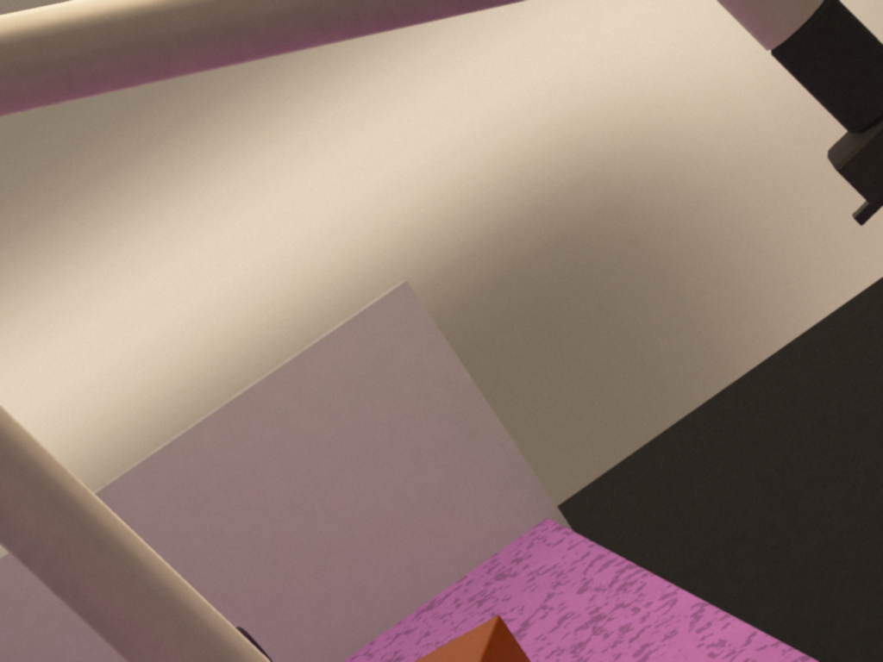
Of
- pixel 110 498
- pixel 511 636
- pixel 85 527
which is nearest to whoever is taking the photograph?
pixel 85 527

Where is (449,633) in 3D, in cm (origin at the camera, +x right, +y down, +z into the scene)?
(0.6, 21.7, 174.0)

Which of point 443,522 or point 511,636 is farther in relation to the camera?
point 443,522

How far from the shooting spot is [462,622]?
174.7 cm

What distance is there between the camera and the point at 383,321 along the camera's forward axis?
184.6cm

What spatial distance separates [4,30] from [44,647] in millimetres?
885

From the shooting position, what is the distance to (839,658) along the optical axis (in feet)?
12.521

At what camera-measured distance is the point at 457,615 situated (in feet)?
5.822

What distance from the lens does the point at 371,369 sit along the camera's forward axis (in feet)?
6.057

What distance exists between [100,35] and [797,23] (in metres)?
0.344

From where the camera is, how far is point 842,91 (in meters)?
1.170

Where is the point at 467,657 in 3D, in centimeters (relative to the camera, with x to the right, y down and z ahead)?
(1.5, 18.0, 134.0)

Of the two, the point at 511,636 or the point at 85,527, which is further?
the point at 511,636

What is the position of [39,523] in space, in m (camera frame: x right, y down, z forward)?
(-0.164, 0.079, 0.989)

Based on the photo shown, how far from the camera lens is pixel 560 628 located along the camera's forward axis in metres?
1.588

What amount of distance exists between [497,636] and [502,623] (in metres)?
0.019

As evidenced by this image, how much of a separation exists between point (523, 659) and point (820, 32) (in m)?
0.417

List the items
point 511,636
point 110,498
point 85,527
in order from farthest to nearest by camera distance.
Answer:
1. point 110,498
2. point 511,636
3. point 85,527

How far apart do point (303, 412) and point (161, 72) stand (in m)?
0.812

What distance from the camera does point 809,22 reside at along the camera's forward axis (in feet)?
3.812

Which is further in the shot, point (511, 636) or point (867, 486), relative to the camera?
point (867, 486)

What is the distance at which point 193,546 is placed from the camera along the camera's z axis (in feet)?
5.996

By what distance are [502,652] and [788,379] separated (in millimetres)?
4281
